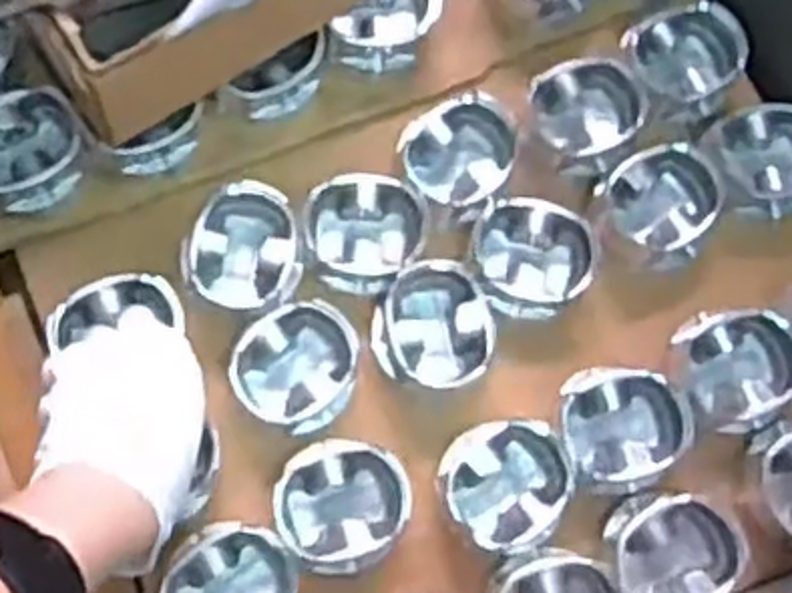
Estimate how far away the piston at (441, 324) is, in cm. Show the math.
Edges: (433, 258), (433, 389)
Real size ≈ 8.1 cm
Apparent size = 389 - 258 = 131 px
Focal length ≈ 1210 px
Depth = focal length · real size / apparent size = 1210 · 8.1 / 131 = 74.8 cm
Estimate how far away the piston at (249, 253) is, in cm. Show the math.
Edges: (245, 179), (245, 311)
Real size ≈ 8.2 cm
Apparent size = 311 - 179 = 132 px
Depth = focal length · real size / apparent size = 1210 · 8.2 / 132 = 75.2 cm
